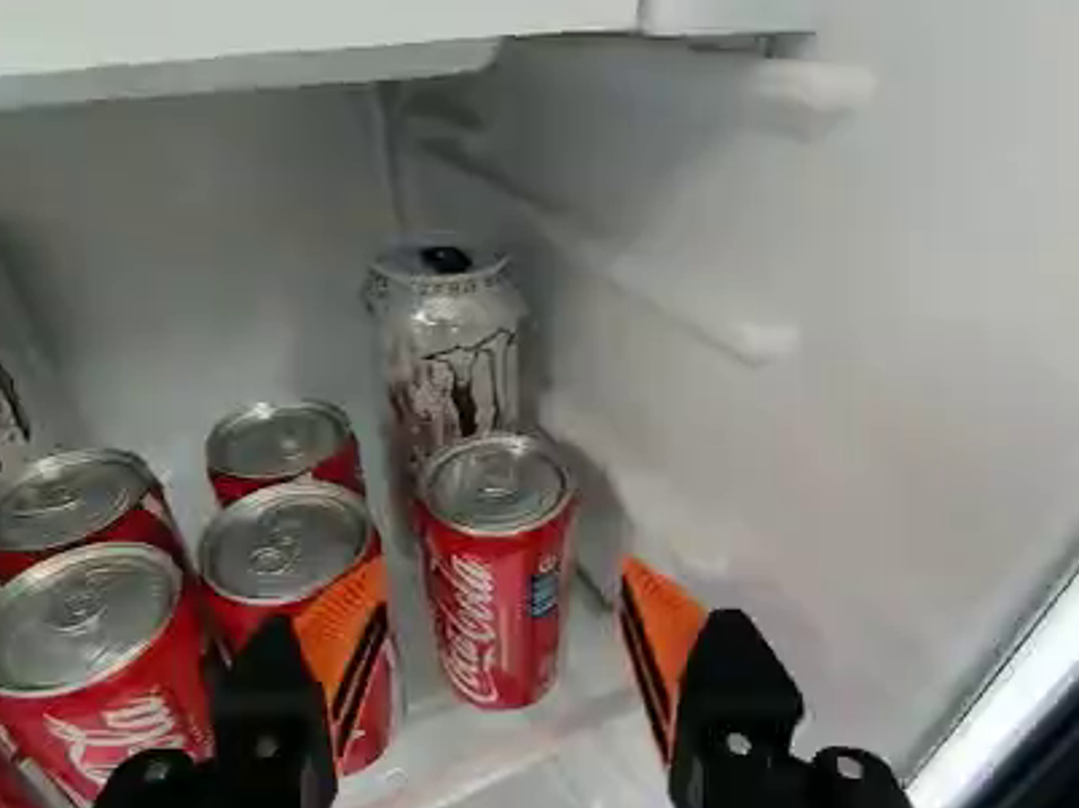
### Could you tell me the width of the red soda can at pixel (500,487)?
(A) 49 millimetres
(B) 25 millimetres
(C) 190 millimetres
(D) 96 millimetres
(A)

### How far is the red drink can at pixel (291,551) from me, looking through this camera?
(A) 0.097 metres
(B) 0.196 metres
(B)

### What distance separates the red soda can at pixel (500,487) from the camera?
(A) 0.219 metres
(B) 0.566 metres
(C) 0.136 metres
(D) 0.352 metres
(A)

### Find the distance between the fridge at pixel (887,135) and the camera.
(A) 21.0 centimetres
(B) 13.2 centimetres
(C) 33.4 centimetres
(B)

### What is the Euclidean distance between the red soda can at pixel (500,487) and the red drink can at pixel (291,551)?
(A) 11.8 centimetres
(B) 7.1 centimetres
(B)

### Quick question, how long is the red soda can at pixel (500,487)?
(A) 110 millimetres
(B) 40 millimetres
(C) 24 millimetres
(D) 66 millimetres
(A)

